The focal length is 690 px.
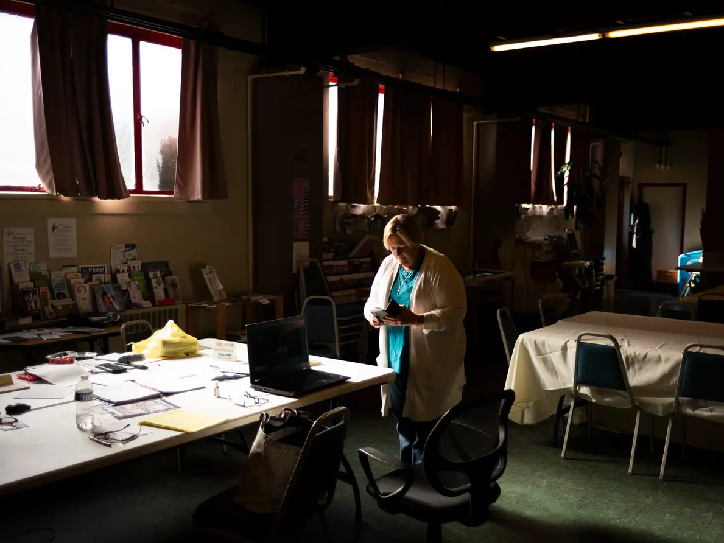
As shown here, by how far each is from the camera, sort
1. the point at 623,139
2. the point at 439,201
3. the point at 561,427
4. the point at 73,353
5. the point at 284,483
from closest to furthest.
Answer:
the point at 284,483
the point at 73,353
the point at 561,427
the point at 439,201
the point at 623,139

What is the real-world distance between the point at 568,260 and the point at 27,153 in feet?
26.2

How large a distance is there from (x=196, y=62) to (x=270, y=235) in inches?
68.1

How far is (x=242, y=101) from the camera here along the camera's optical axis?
21.8 feet

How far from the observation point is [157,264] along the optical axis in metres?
5.94

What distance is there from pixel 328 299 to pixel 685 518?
3284 mm

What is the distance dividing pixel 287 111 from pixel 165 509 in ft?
13.5

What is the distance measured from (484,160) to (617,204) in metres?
4.96

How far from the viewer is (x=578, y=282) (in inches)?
391

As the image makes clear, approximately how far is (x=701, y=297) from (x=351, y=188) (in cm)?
372

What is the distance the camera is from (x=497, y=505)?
12.6 ft

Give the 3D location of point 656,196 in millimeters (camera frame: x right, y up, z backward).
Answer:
(6402, 1621, -14957)

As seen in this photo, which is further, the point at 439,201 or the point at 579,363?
the point at 439,201

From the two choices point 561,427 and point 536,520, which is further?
point 561,427

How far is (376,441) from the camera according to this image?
4779 millimetres

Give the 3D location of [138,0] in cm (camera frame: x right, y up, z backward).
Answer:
(-184, 223, -562)

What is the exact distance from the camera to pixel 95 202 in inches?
214

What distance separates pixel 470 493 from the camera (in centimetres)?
261

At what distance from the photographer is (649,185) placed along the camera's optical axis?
591 inches

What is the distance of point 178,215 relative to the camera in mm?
6136

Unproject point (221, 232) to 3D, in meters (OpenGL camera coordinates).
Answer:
(-1.35, 0.37, -6.56)

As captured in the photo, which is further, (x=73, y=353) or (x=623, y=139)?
(x=623, y=139)

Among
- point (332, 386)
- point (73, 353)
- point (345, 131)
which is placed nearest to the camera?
point (332, 386)
